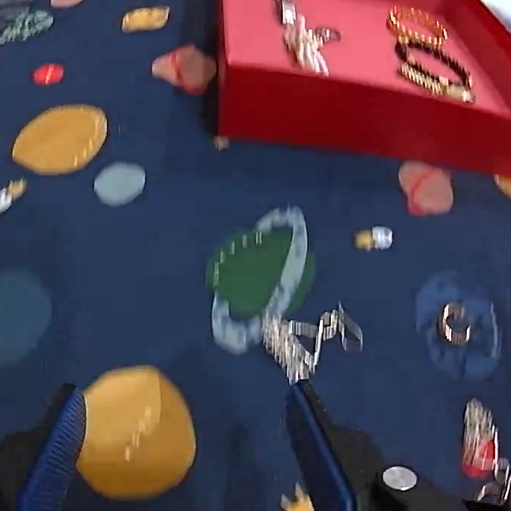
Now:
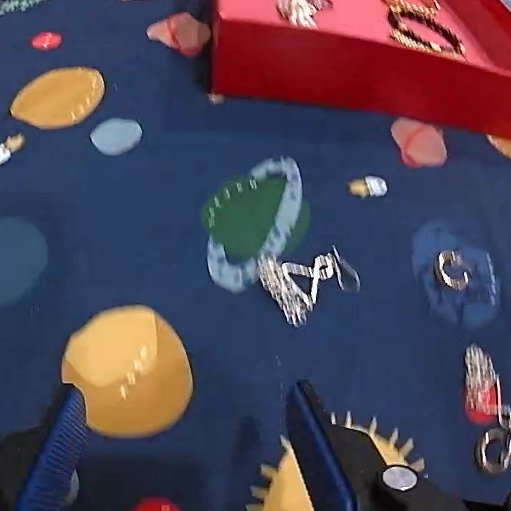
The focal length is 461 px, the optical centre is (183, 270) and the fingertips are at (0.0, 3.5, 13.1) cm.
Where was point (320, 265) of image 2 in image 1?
[325, 323]
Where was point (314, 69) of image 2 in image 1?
[321, 114]
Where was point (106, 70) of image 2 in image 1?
[109, 109]
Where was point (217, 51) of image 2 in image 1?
[223, 91]
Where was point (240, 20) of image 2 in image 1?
[248, 65]
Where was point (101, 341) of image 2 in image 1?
[106, 402]
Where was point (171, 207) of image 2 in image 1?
[175, 262]
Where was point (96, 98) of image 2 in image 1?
[99, 141]
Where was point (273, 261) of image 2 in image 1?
[278, 320]
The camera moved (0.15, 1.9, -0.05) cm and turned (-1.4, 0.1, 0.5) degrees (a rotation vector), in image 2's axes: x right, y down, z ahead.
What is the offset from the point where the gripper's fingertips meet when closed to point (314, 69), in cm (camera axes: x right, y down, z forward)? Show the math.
Same point in image 1: (321, 114)
Lens distortion: too large to triangulate
Depth ≈ 21.4 cm
Right of the camera ≈ 6.7 cm
Down from the camera ≈ -10.3 cm
From the fingertips = (right, down, depth) - fingertips = (6.7, -10.3, 21.4) - (0.0, 3.5, 13.1) = (6.7, -13.8, 8.3) cm
Is that point where the fingertips would close? no
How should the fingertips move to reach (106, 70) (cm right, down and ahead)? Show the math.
Same point in image 1: (109, 109)
Lens distortion: too large to triangulate
Depth ≈ 24.7 cm
Right of the camera ≈ -4.5 cm
Down from the camera ≈ -11.6 cm
From the fingertips = (right, down, depth) - fingertips = (-4.5, -11.6, 24.7) - (0.0, 3.5, 13.1) = (-4.5, -15.1, 11.6) cm
Is that point where the fingertips would close? no
